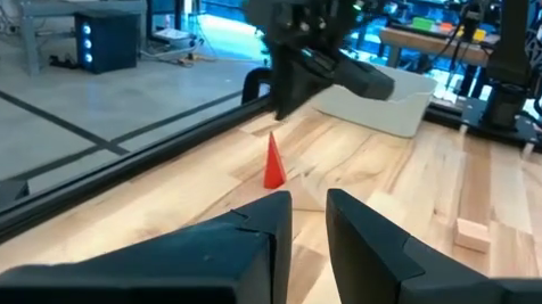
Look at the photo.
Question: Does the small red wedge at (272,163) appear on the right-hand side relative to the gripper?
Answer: No.

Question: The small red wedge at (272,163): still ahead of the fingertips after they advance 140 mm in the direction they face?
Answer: Yes.

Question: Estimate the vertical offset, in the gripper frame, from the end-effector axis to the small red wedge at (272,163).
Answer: 115 mm down.

